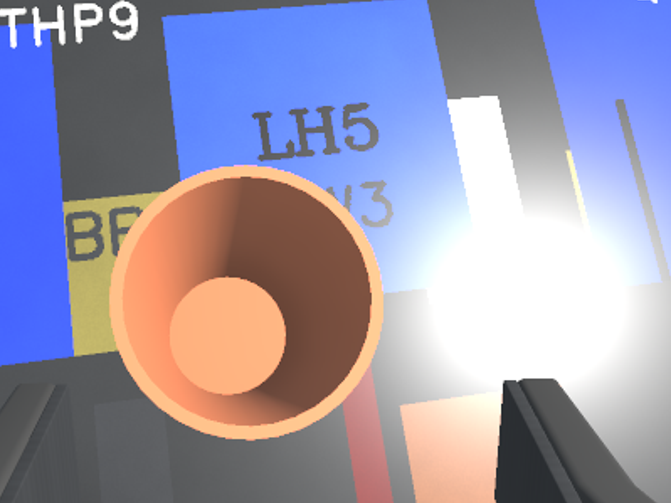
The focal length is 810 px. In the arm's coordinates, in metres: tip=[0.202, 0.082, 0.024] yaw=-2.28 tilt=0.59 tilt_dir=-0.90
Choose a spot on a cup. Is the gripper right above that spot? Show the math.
Cup: at (246, 301)
Spot straight below the gripper: (260, 436)
Error right in the picture: about 0.004 m
Error up in the picture: about 0.043 m
Picture right, in the arm's axes = (cos(yaw), sin(yaw)) = (cos(-2.28), sin(-2.28)) = (-0.651, -0.759)
Picture up, in the arm's axes = (-sin(yaw), cos(yaw)) = (0.759, -0.651)
Move = error right * picture right + error up * picture up = 0.004 * (-0.651, -0.759) + 0.043 * (0.759, -0.651) = (0.030, -0.031) m
Target = tip + move = (0.202, 0.082) + (0.030, -0.031) = (0.232, 0.051) m
Distance to move = sqrt(0.030^2 + (-0.031)^2) = 0.043 m
Lined up (within 0.02 m)? 0.043 >= 0.02, so no
